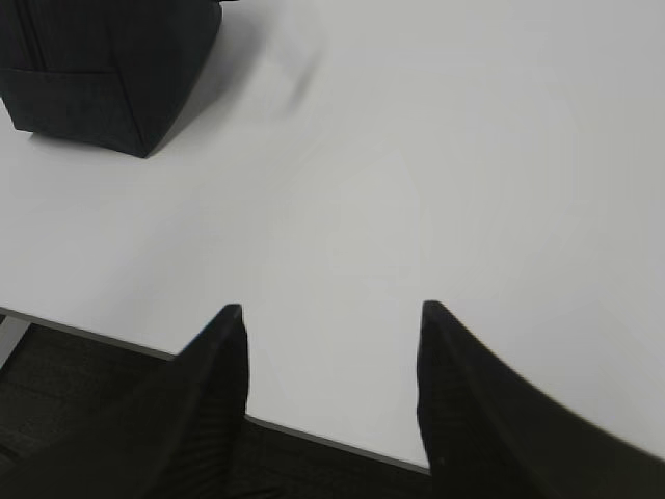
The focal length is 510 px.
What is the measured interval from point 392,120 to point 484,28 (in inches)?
7.33

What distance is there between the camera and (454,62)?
1.775 feet

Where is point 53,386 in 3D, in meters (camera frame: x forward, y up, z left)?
(1.165, -0.352, 0.637)

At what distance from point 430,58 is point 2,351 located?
1.193m

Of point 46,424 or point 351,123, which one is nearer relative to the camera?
point 351,123

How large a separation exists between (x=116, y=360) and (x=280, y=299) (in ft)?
3.192

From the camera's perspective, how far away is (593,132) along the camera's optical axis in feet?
1.579

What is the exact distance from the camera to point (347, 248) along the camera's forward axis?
1.321ft

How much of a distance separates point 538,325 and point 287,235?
0.655 ft

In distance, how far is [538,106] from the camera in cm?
50.2

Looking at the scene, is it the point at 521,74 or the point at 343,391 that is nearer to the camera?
the point at 343,391

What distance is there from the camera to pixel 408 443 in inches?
12.55

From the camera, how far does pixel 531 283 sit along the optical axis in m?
0.387

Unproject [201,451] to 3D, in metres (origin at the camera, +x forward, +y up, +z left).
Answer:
(0.081, -0.035, 0.021)

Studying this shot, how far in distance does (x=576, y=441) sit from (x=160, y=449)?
2.11 inches

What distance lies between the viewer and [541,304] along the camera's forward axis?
0.377m

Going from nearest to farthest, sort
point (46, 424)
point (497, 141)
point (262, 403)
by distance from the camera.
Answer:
point (262, 403), point (497, 141), point (46, 424)

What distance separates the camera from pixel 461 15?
59.1 centimetres

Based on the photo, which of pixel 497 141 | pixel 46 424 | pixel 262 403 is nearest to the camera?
pixel 262 403

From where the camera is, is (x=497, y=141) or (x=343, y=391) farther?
(x=497, y=141)

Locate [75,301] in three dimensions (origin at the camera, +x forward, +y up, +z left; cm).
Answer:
(37.3, -5.2, 18.9)

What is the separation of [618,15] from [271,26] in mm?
399

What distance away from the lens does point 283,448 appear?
1.071m
